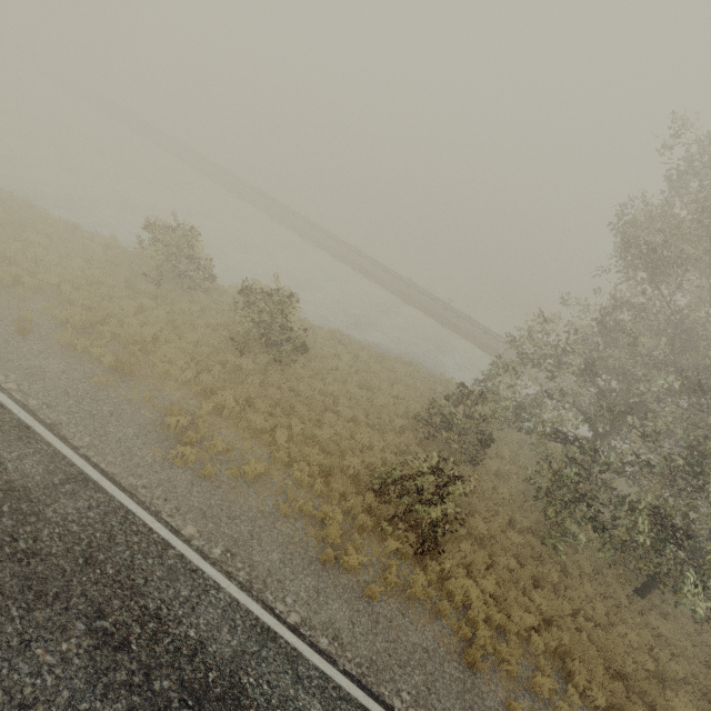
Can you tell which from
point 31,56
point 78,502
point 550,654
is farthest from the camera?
point 31,56

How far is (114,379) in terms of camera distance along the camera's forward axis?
1054cm

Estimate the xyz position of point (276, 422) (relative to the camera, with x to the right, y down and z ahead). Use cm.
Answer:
(-264, 223, 1182)

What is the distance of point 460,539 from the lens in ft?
38.7

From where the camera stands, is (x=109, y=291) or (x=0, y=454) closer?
(x=0, y=454)

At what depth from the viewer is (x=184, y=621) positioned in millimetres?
6516

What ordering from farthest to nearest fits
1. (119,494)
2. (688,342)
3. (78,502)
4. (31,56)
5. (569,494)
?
(31,56) > (688,342) > (569,494) > (119,494) > (78,502)

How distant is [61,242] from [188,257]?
5.61 meters

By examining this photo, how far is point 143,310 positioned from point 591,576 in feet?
63.8

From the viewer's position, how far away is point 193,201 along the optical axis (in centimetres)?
2995

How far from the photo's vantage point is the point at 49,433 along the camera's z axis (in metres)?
8.23

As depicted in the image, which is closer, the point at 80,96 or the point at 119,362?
the point at 119,362

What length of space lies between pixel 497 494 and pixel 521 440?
590cm

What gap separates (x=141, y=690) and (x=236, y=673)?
1465mm

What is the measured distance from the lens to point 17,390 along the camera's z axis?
29.1 ft

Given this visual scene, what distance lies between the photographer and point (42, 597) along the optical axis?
5.91m

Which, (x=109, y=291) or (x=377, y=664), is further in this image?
(x=109, y=291)

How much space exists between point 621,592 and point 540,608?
4303mm

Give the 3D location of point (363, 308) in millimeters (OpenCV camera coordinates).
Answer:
(624, -3538, 26641)

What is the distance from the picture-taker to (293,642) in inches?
278
